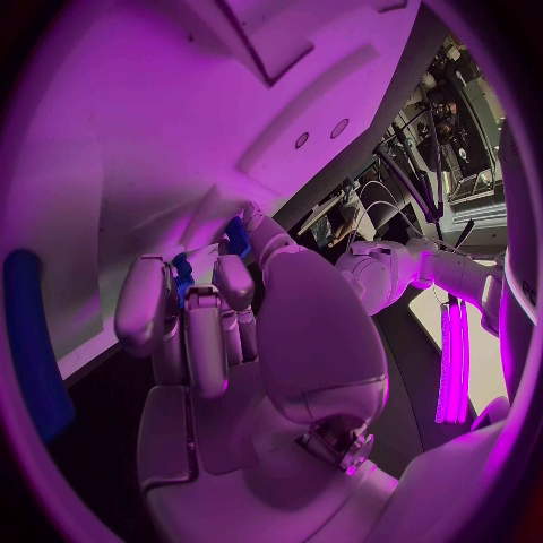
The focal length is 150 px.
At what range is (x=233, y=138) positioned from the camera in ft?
0.219

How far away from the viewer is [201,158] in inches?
2.51

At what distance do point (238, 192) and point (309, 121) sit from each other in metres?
0.063

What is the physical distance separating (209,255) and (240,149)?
12.5cm

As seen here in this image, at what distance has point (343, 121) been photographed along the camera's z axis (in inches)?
3.79

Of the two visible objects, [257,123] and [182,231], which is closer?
[257,123]

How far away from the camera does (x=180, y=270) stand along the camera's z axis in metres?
0.122

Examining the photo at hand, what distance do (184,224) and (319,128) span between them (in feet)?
0.363

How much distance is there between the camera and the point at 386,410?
40.72 inches

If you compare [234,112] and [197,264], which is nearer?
[234,112]

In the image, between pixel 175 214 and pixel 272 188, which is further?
pixel 272 188

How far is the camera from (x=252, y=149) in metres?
0.080

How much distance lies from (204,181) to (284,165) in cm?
6.3

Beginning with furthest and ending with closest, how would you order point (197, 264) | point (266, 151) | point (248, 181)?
point (197, 264) → point (248, 181) → point (266, 151)

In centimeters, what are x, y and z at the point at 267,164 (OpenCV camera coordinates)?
(0.1, -5.6, 9.1)

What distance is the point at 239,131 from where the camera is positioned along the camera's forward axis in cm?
6.5

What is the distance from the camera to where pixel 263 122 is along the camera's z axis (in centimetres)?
6.9

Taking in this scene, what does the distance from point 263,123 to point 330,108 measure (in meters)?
0.050

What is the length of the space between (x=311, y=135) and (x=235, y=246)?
91mm

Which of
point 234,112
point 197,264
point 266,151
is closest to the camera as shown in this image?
point 234,112

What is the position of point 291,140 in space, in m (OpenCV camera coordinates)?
(0.016, -0.067, 0.084)

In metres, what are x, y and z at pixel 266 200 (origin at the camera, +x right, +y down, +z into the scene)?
(0.000, -0.059, 0.154)

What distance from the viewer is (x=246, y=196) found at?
0.117m
